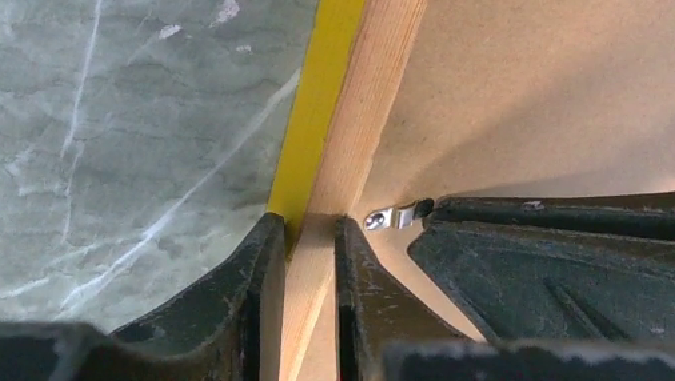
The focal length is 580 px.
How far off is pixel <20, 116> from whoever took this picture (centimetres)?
Around 11.9cm
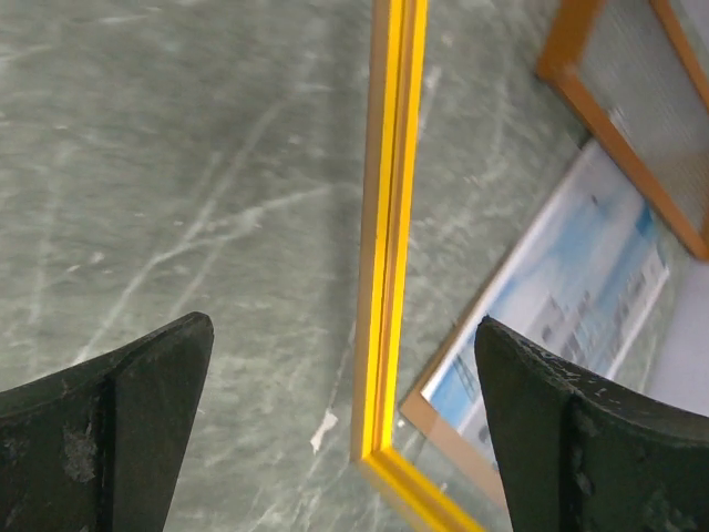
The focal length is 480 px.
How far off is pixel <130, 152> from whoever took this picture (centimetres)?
Around 27.1cm
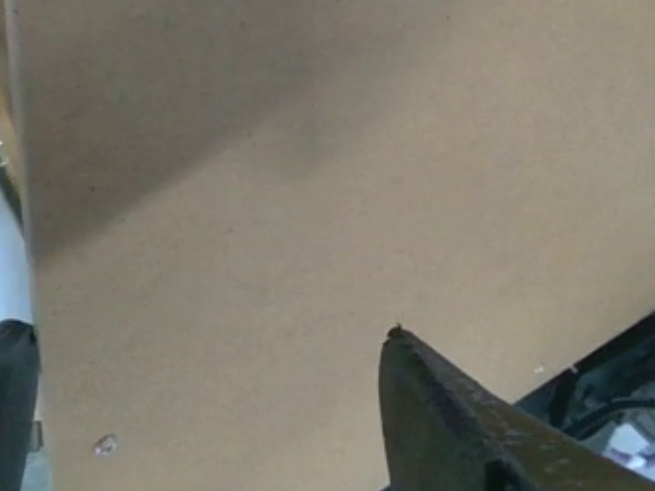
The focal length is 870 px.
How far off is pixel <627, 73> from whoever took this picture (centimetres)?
Around 26.1cm
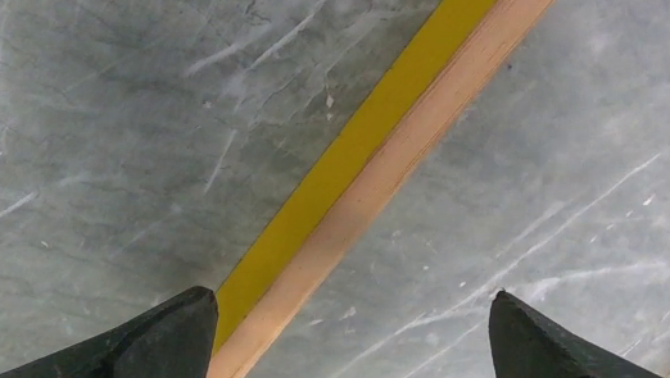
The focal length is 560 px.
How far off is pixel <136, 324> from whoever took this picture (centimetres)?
Around 11.4cm
